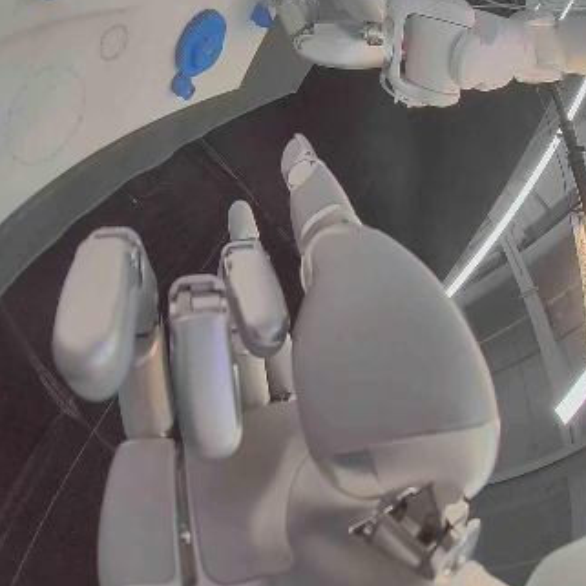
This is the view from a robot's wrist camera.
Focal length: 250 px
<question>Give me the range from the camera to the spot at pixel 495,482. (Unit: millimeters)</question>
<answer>Somewhere near 1095 mm.</answer>
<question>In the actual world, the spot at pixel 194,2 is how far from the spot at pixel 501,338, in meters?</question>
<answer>Somewhere around 3.260 m.</answer>
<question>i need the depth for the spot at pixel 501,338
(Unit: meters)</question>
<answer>It's about 2.195 m away.</answer>
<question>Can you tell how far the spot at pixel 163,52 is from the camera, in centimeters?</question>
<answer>It's 16.4 cm away.</answer>
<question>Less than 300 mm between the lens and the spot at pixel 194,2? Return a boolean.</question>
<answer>true</answer>
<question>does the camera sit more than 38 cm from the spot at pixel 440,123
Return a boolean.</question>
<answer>true</answer>
